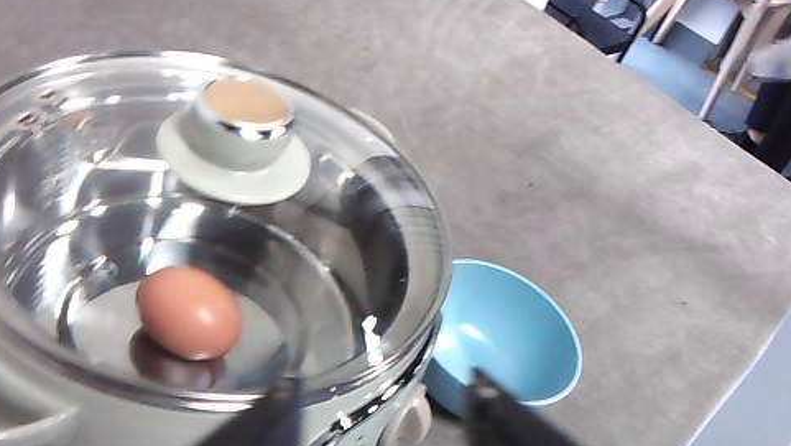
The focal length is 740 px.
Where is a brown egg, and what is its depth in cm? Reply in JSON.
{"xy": [188, 311], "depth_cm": 37.3}
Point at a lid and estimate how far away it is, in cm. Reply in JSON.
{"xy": [101, 171], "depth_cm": 40.4}
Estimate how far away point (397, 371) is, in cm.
33.2
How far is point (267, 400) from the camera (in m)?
0.116
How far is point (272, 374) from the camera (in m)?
0.431
